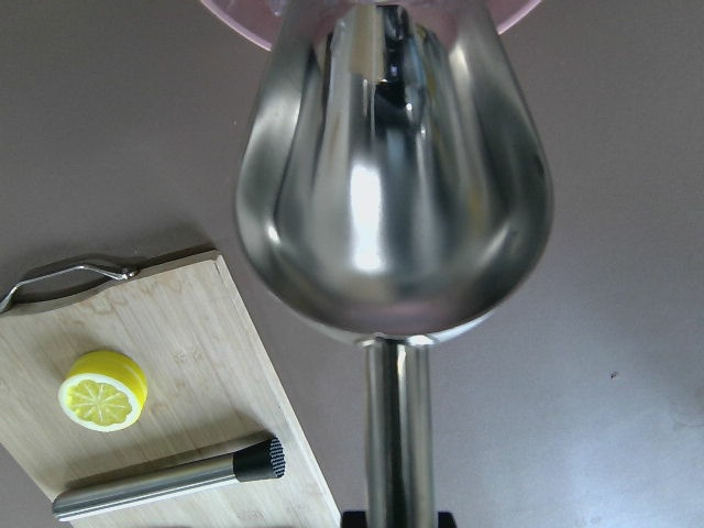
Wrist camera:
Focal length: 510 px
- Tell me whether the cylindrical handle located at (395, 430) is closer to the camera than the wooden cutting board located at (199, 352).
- yep
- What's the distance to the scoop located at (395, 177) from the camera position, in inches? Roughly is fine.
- Its depth is about 5 inches.
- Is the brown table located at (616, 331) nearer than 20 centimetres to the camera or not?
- nope
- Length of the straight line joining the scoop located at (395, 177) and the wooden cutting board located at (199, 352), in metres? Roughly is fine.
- Close to 0.31 metres.
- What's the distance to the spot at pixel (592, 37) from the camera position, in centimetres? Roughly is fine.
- Roughly 31 centimetres.
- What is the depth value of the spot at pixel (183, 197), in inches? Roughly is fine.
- Looks like 14 inches.
